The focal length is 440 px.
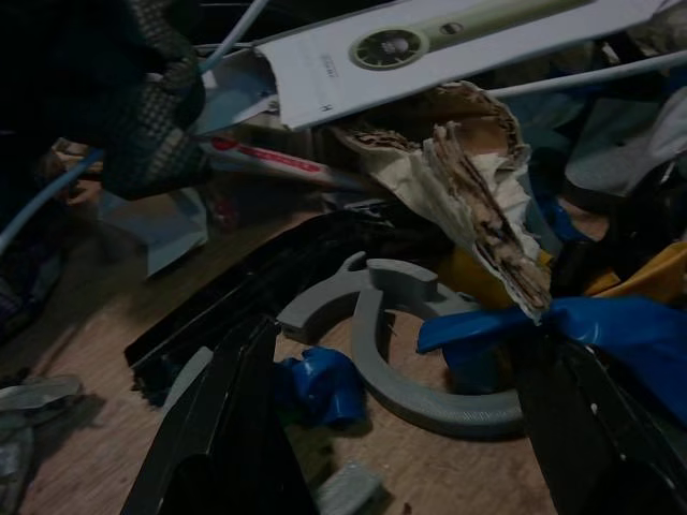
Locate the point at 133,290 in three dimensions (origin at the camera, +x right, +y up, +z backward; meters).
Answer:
(-0.086, -0.011, -0.172)

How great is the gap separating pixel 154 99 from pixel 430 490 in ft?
0.480

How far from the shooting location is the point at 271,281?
14.8 centimetres

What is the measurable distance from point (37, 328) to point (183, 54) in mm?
116

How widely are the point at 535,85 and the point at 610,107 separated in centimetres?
5.9

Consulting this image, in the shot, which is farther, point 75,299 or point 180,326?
point 75,299

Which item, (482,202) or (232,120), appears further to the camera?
(232,120)

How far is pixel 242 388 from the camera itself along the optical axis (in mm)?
82

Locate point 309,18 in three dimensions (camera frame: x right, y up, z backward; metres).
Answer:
(-0.019, 0.119, -0.209)

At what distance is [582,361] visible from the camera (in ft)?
0.264

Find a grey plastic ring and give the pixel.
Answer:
(371, 322)

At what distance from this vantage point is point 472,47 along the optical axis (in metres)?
0.147

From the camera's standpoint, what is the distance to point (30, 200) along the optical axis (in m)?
0.152

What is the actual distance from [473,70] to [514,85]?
0.63 inches

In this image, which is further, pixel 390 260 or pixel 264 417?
pixel 390 260

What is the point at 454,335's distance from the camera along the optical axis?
0.107m

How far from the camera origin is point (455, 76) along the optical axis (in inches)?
5.51

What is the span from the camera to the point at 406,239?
5.98 inches
